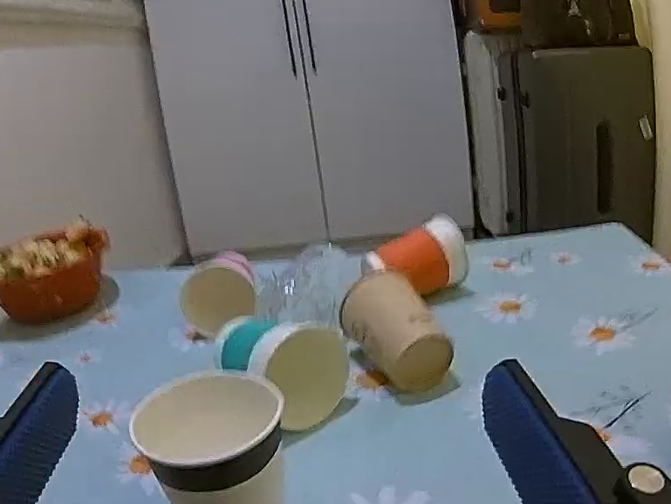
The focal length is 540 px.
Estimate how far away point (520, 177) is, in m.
1.301
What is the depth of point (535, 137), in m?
1.149
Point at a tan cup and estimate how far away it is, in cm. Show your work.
Position in the image: (386, 316)
Edge pixels: (371, 358), (426, 305)
Span in pixels = sqrt((426 - 371)**2 + (358 - 305)**2) = 76 px
True span ~ 5.7 cm
Depth = focal length * true span / span in pixels = 540 * 5.7 / 76 = 40.5 cm
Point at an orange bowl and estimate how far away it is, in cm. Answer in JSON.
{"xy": [32, 300], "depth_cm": 56.9}
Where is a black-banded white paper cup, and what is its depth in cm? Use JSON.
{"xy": [207, 431], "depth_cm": 24.5}
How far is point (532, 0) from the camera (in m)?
1.143
